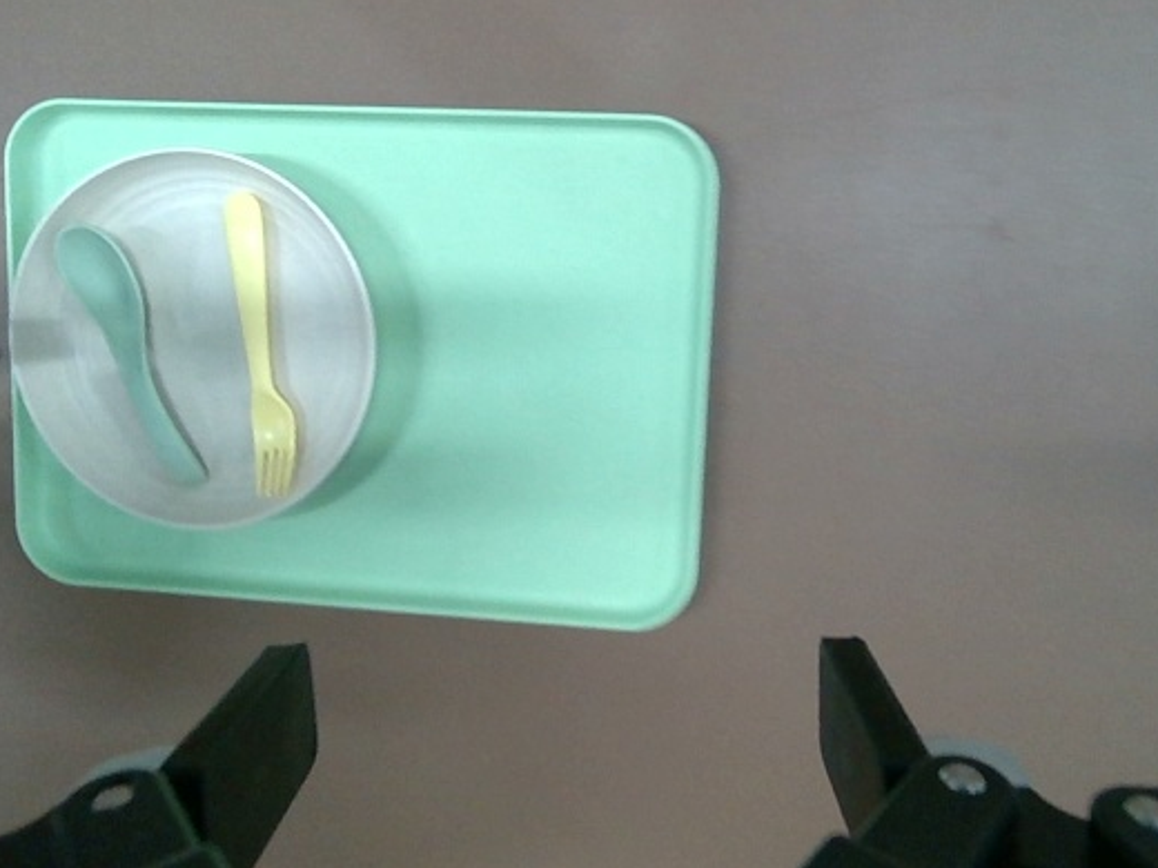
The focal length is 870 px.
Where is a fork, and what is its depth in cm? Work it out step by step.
Position in the image: (275, 421)
Edges: (244, 191), (281, 494)
Apparent span = √((281 − 244)² + (494 − 191)²) = 305 px
Real span ≈ 16.1 cm
Distance from the camera = focal length × real span ÷ apparent span = 870 × 16.1 ÷ 305 = 45.9 cm
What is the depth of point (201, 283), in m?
0.462
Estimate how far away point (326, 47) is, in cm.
44.8
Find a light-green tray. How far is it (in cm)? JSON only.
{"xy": [517, 481], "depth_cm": 46.1}
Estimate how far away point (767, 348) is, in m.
0.444
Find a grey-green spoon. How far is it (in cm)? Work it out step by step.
Position in the image: (92, 261)
Edges: (74, 227), (206, 479)
Apparent span = √((206 − 74)² + (479 − 227)²) = 284 px
Real span ≈ 14.8 cm
Distance from the camera = focal length × real span ÷ apparent span = 870 × 14.8 ÷ 284 = 45.3 cm
